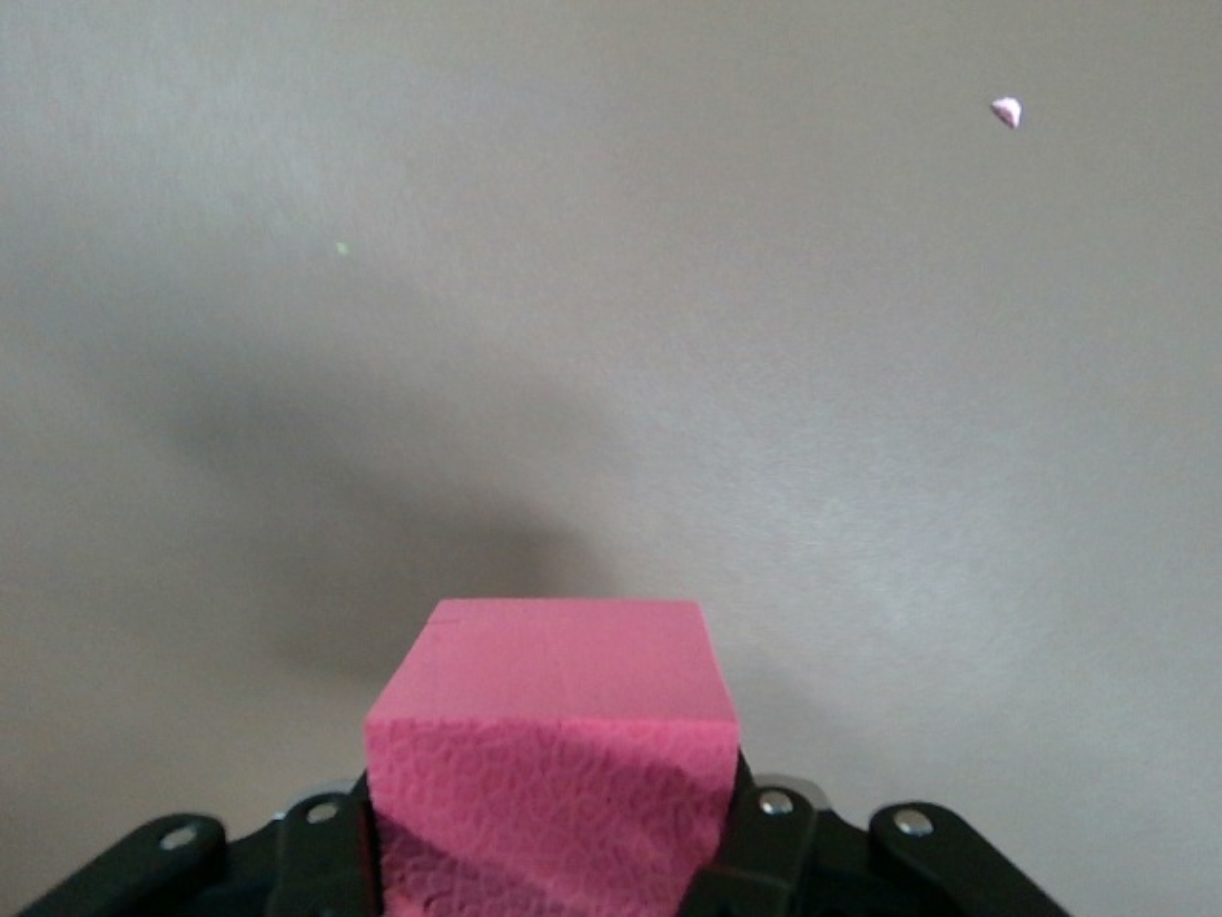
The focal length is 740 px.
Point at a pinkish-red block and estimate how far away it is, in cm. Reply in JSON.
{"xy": [554, 736], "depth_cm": 11.1}
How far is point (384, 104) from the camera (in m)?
0.237
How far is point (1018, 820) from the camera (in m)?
0.252
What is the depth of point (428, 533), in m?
0.242
